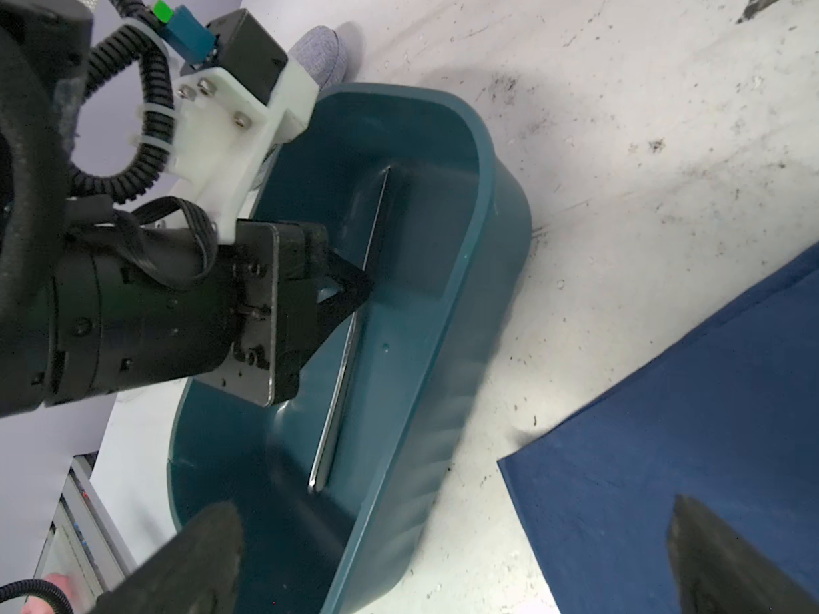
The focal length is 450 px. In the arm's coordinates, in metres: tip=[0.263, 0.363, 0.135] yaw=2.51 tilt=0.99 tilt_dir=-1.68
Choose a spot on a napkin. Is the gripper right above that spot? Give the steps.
Napkin: at (783, 399)
Going straight down, the gripper lands at: (612, 480)
Offset right in the image ≈ 0.061 m
Offset up in the image ≈ 0.026 m
Image right, in the arm's axes = (cos(yaw), sin(yaw)) = (cos(2.51), sin(2.51)) = (-0.807, 0.590)
Image up, in the arm's axes = (-sin(yaw), cos(yaw)) = (-0.590, -0.807)
Move = offset right × image right + offset up × image up = 0.061 × (-0.807, 0.590) + 0.026 × (-0.590, -0.807) = (-0.065, 0.015) m
Goal = tip + move = (0.263, 0.363) + (-0.065, 0.015) = (0.198, 0.378) m
Length of the move = √((-0.065)² + 0.015²) = 0.067 m
Lined up (within 0.02 m)? 0.067 ≥ 0.02, so no
